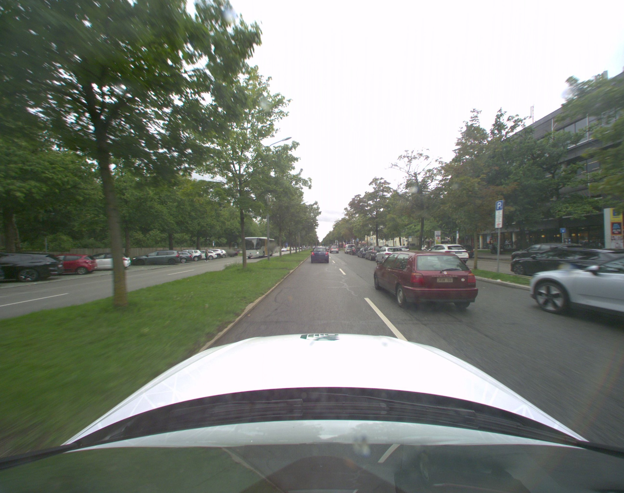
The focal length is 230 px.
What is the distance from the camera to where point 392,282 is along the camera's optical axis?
6390 mm

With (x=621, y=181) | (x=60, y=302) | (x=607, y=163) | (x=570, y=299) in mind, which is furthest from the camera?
(x=60, y=302)

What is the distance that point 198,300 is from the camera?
227 inches

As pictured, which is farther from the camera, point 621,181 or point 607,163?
point 607,163

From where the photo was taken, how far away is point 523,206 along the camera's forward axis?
24.9 metres

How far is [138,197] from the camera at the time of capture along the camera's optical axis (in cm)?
2397

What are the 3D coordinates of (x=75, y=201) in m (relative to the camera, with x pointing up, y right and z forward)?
(3.65, -20.45, 19.87)

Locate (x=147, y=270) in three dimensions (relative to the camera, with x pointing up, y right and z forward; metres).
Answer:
(-2.25, -15.25, 21.11)

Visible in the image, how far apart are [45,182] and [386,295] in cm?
2286

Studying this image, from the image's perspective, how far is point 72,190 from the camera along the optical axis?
17014 millimetres

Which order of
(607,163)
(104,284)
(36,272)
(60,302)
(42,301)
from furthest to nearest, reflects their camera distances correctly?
(36,272), (104,284), (42,301), (60,302), (607,163)

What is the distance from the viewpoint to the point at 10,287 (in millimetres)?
12215

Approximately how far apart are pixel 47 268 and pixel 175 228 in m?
16.5

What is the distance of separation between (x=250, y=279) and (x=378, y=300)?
543cm

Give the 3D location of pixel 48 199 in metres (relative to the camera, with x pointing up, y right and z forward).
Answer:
(3.34, -20.07, 17.50)

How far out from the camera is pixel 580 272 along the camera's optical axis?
4870 mm

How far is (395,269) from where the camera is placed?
6.34m

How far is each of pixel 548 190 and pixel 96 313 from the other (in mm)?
35017

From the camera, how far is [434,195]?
16995mm

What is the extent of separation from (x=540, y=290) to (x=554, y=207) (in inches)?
1022

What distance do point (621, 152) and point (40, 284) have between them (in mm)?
24289

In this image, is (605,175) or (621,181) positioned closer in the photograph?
(621,181)

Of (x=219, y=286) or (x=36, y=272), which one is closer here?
(x=219, y=286)
